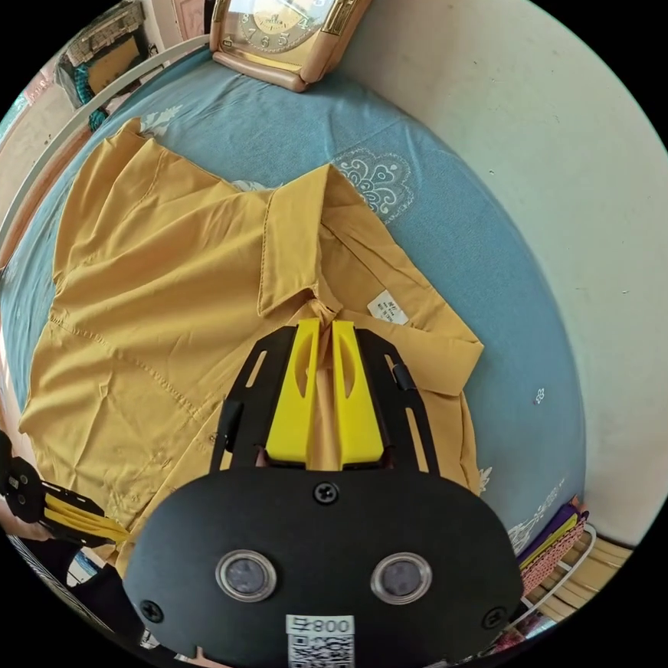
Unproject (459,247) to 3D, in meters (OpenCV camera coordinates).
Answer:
(0.145, -0.098, 0.211)

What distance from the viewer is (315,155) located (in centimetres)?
19.4

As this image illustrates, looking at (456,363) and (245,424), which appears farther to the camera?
(456,363)

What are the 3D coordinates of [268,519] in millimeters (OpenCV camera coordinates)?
(-15, 45, 39)

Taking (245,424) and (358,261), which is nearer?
(245,424)

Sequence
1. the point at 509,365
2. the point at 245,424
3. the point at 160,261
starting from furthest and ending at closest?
the point at 509,365
the point at 160,261
the point at 245,424

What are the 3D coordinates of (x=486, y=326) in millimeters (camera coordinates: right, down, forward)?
(176, -8, 211)

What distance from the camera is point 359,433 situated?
0.219ft

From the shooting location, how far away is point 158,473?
0.487 ft

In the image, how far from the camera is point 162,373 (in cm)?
16.3

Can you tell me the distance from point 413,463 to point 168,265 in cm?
23.6

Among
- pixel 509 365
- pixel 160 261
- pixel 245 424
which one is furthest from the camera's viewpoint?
pixel 509 365

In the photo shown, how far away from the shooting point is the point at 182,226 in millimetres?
155

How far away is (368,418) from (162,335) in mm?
193

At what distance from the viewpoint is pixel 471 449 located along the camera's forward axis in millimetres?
186

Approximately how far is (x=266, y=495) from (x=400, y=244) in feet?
0.731

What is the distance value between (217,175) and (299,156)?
96 millimetres

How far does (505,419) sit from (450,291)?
0.598 feet

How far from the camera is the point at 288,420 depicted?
0.069 m

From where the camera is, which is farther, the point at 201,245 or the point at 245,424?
the point at 201,245

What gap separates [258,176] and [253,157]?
0.034m

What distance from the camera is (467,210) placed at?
21.6 cm

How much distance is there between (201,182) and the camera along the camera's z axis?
169 millimetres
